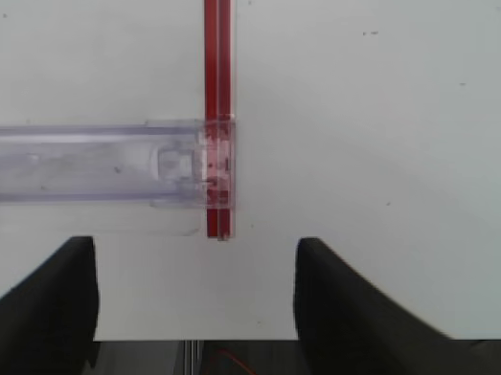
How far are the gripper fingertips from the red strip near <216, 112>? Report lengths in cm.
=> 8.4 cm
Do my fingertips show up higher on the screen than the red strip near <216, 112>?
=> no
